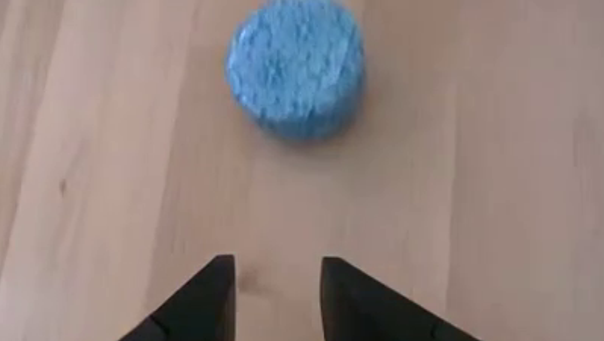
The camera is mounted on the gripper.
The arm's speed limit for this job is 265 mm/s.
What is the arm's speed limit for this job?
265 mm/s
The point near <295, 64>: how much farther than the point at <345, 320> in centimeters?
12.2
What is the distance between the point near <295, 64> and the point at <345, 320>, measured point to point in centimeters?
14.1
quick check: the point at <208, 238> or the point at <24, 55> closer to cam?
point at <208, 238>
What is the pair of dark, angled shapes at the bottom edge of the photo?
They are the two fingers of a gripper.
What's the distance from my viewpoint to the point at <174, 159> in centimeters?
24.9
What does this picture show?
A blue, round, rough-textured block sits on a light wooden surface, with two black gripper fingers at the bottom edge.
